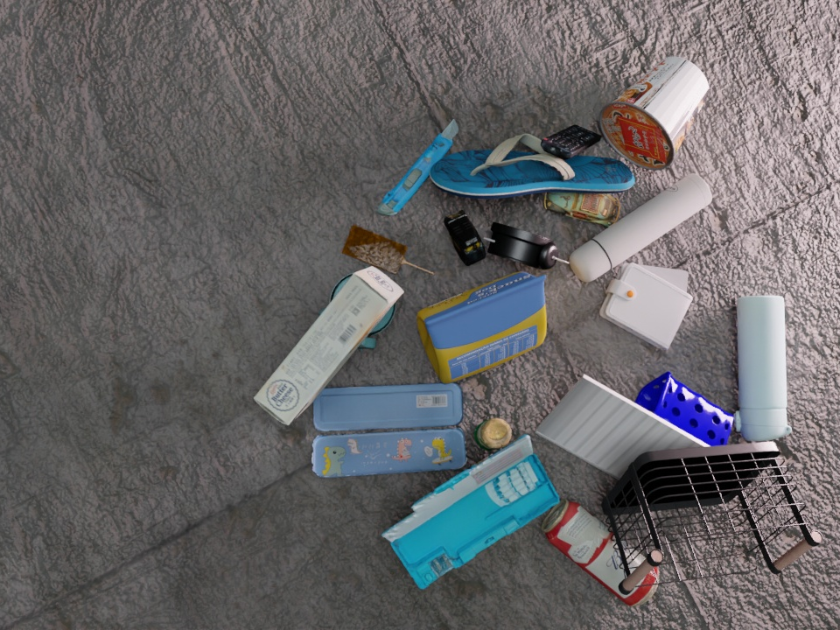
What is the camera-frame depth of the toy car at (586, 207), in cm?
114.6
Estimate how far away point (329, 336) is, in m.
0.99
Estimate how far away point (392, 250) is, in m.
1.11
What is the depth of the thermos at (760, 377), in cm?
115.3
